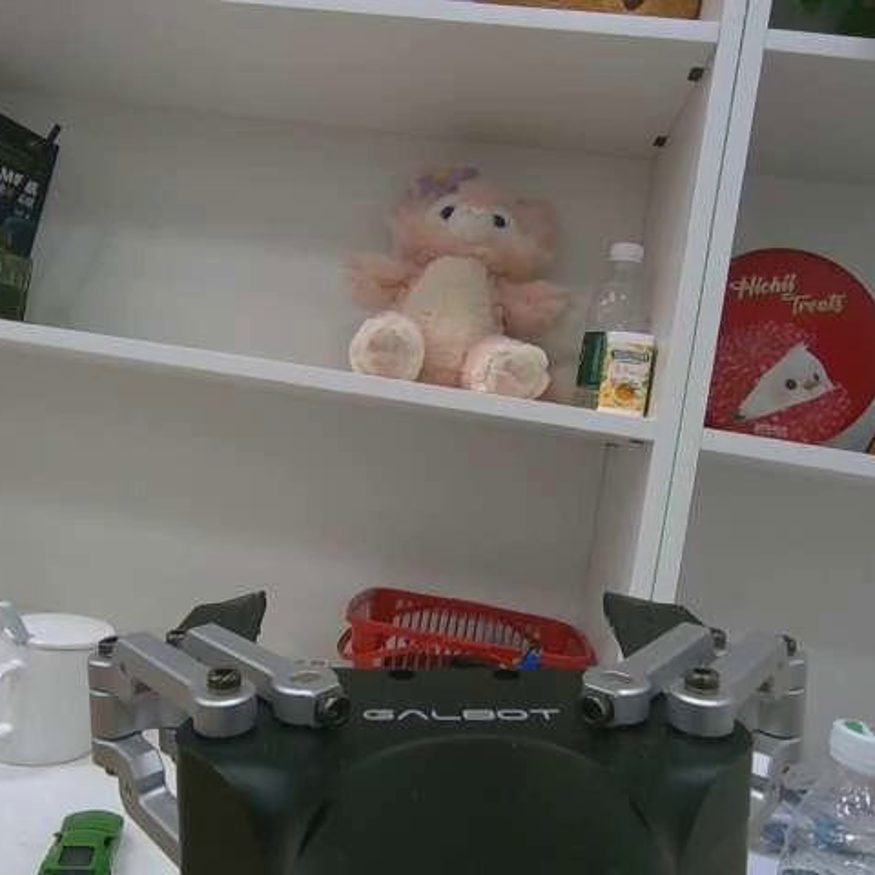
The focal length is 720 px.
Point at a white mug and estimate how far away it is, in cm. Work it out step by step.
Location: (31, 710)
Edge pixels: (23, 764), (55, 614)
Size in the image = √((55 - 23)² + (764 - 614)²) = 153 px
Physical size ≈ 11.5 cm
Distance from the camera = focal length × physical size / size in the image = 720 × 11.5 / 153 = 54.1 cm
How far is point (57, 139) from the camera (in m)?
0.924
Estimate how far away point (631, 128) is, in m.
0.773
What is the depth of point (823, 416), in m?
0.739
